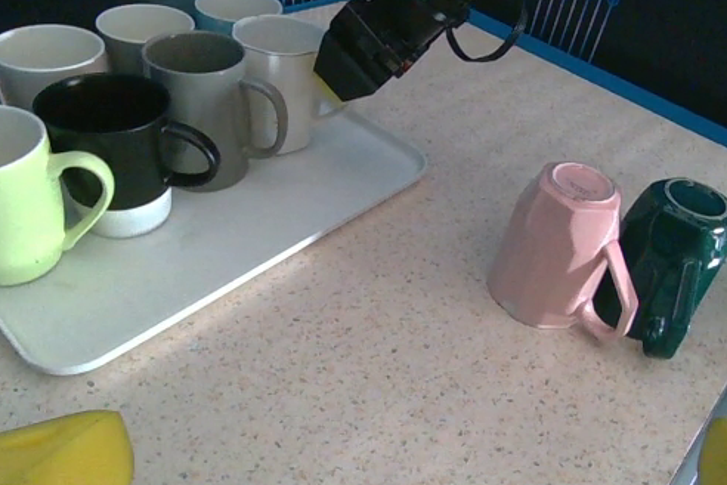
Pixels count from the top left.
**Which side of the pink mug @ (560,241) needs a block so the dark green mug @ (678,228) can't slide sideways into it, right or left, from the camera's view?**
right

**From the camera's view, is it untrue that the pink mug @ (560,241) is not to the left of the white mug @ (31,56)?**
no

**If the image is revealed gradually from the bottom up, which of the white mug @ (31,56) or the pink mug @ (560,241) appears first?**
the pink mug

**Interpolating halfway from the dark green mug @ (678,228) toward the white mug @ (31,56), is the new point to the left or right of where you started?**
left

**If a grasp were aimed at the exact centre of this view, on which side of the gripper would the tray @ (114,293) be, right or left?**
left

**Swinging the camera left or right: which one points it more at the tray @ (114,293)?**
left

